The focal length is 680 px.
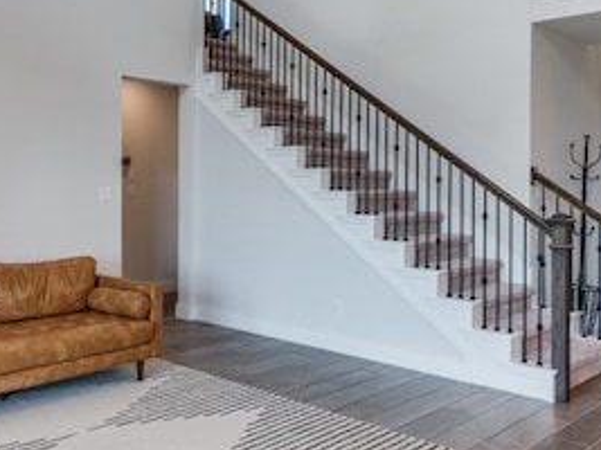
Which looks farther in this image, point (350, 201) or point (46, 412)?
point (350, 201)

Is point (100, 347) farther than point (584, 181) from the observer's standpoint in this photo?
No

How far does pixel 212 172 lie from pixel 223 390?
252 centimetres

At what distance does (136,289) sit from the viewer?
15.0ft

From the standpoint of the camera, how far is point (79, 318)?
441cm

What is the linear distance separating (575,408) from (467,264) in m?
1.50

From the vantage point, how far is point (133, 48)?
5.88m

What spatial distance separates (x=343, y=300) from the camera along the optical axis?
5529 millimetres

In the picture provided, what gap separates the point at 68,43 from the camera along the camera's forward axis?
17.4 ft

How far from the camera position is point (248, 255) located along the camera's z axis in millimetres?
6114

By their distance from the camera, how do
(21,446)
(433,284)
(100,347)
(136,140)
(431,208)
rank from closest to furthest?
(21,446) < (100,347) < (433,284) < (431,208) < (136,140)

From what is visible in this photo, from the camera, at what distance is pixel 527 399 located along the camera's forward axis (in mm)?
4665

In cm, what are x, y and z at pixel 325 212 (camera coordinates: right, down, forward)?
(16, -11, 557)

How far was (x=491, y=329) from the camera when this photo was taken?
4970 millimetres

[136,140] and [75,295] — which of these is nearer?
[75,295]

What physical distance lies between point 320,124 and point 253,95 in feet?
2.50

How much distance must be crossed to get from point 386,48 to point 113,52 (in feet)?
8.41

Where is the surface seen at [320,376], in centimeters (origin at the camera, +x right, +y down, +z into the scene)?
(10, 105, 490)

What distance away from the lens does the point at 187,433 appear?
368 cm

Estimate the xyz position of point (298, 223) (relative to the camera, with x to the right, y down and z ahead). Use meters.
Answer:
(-0.05, -0.02, 5.77)

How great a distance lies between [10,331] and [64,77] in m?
2.31

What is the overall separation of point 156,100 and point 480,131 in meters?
3.59

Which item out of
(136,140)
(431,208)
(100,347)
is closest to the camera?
(100,347)
